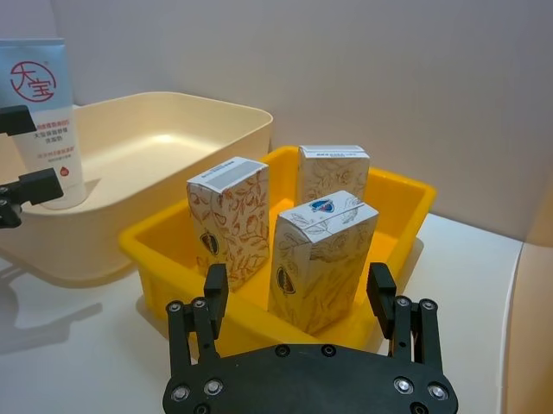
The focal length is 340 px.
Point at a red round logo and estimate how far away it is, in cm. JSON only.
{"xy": [33, 81], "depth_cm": 33.0}
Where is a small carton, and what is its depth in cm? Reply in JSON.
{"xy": [323, 236], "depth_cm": 20.0}
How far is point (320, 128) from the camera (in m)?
0.47
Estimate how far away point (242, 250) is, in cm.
28.1
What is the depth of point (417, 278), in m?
0.33
